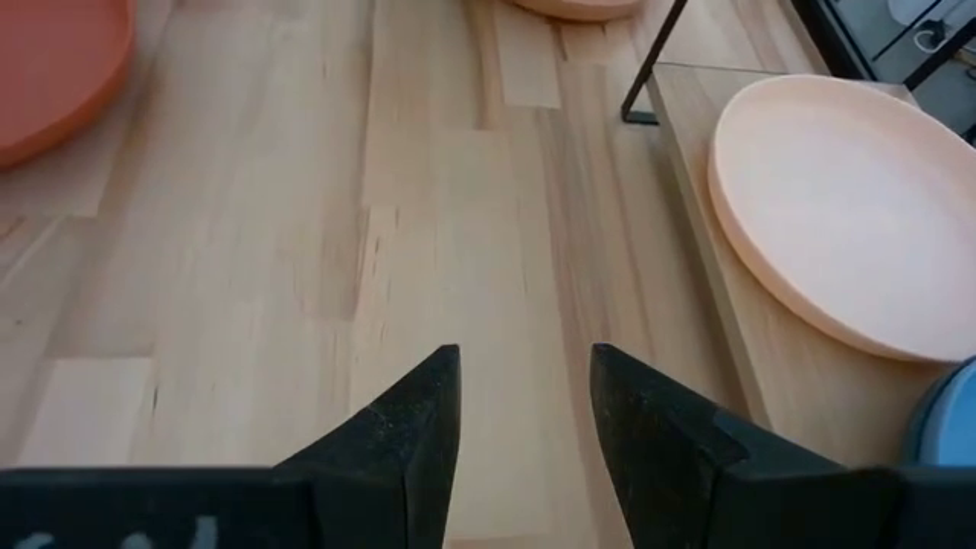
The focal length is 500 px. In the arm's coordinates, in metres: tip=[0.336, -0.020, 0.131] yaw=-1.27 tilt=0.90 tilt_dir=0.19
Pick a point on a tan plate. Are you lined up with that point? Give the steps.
Tan plate: pixel (842, 183)
Going straight down, the gripper lands at: (467, 471)
Gap right in the image ~ 0.215 m
Gap up in the image ~ 0.160 m
Image right, in the arm's axes = (cos(yaw), sin(yaw)) = (cos(-1.27), sin(-1.27)) = (0.296, -0.955)
Image up, in the arm's axes = (-sin(yaw), cos(yaw)) = (0.955, 0.296)
Move = gap right * image right + gap up * image up = 0.215 * (0.296, -0.955) + 0.160 * (0.955, 0.296) = (0.216, -0.158) m
Target = tip + move = (0.336, -0.020) + (0.216, -0.158) = (0.552, -0.178) m
Length of the move = sqrt(0.216**2 + (-0.158)**2) = 0.268 m
Lined up (within 0.02 m)? 0.268 >= 0.02, so no
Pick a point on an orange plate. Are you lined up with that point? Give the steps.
Orange plate: pixel (66, 37)
Going straight down, the gripper lands at: (467, 471)
Gap right in the image ~ -0.262 m
Gap up in the image ~ 0.246 m
Image right, in the arm's axes = (cos(yaw), sin(yaw)) = (cos(-1.27), sin(-1.27)) = (0.296, -0.955)
Image up, in the arm's axes = (-sin(yaw), cos(yaw)) = (0.955, 0.296)
Move = gap right * image right + gap up * image up = -0.262 * (0.296, -0.955) + 0.246 * (0.955, 0.296) = (0.157, 0.323) m
Target = tip + move = (0.336, -0.020) + (0.157, 0.323) = (0.493, 0.303) m
Length of the move = sqrt(0.157**2 + 0.323**2) = 0.359 m
Lined up (within 0.02 m)? 0.359 >= 0.02, so no
